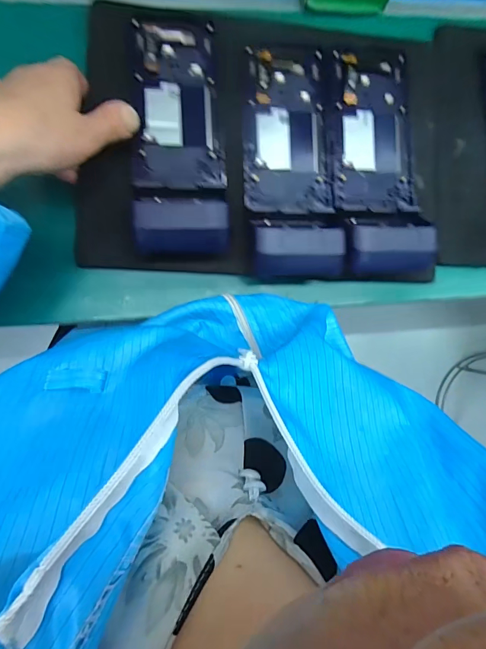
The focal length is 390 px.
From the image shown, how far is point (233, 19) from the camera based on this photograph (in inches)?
14.48

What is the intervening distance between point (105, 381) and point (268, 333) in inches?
5.54

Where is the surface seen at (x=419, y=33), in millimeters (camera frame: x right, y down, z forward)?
(183, -300, 407)

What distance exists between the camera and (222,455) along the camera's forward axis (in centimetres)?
23.0

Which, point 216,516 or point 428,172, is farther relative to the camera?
point 428,172

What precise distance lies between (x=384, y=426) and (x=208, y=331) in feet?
0.524

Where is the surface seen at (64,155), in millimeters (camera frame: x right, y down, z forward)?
(-127, -120, 280)

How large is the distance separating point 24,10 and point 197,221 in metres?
0.270

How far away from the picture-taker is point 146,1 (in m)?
0.360

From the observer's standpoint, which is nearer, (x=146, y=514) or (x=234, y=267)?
(x=146, y=514)

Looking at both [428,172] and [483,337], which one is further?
[483,337]

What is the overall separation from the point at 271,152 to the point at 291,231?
9.6 cm

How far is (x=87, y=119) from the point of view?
0.290 metres

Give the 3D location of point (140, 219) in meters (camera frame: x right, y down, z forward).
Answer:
(-0.081, -0.082, 0.308)

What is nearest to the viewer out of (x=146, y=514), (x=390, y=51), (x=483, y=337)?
(x=146, y=514)

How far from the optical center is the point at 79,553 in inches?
5.23

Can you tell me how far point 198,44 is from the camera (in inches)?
14.20

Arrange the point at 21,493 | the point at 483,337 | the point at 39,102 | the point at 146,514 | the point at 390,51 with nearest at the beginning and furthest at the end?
the point at 146,514, the point at 21,493, the point at 39,102, the point at 390,51, the point at 483,337

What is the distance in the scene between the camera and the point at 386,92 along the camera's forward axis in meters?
0.383

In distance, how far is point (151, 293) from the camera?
1.234 feet

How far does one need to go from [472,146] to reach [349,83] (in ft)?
0.465

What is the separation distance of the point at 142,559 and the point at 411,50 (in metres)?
0.491

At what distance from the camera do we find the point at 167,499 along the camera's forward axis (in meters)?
0.194
